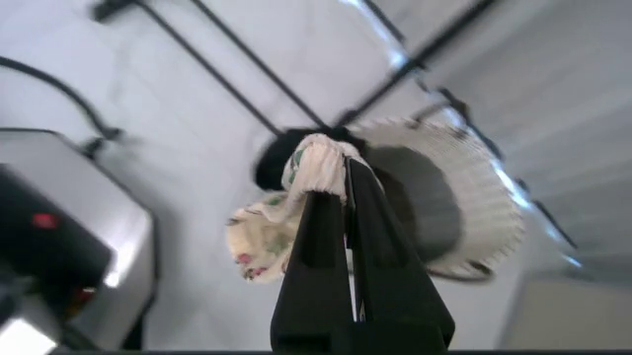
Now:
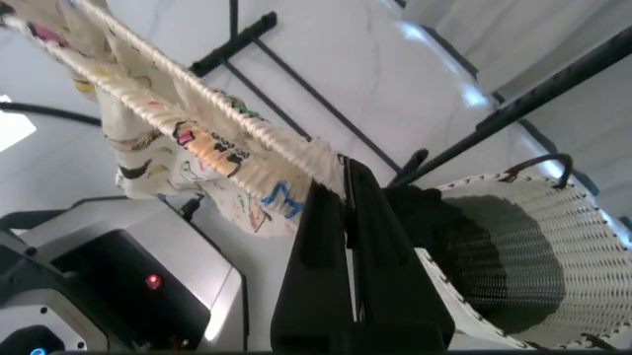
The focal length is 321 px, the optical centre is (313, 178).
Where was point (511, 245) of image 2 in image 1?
[422, 196]
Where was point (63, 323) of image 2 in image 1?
out of view
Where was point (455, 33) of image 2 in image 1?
out of view
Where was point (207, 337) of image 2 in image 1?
[110, 278]
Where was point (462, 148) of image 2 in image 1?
[377, 97]
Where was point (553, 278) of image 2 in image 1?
[455, 224]
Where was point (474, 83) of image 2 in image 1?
[402, 51]
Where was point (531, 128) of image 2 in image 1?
[451, 98]
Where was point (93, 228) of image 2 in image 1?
out of view
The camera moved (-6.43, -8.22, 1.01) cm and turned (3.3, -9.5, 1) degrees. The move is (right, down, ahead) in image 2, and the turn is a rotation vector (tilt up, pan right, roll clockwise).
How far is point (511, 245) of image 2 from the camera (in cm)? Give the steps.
Match in image 1: (422, 196)
Lens distortion: small
Without the rotation = (422, 196) rotated by (-3.3, 9.5, -1) degrees = (487, 214)
Shift in y = 214 − 245 = -31 px
Pixels from centre = 214 − 178 = 36 px
Depth = (focal length × move down − pixels from centre × move ahead) / shift = (321 × (-8.22) − 36 × 1.01) / (-31) = (-2638.62 − 36.36) / (-31) = -2674.98 / (-31) = 86.3 cm
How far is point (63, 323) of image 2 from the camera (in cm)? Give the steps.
Match in image 1: out of view, so can't triangulate
Depth ≈ 37.8 cm
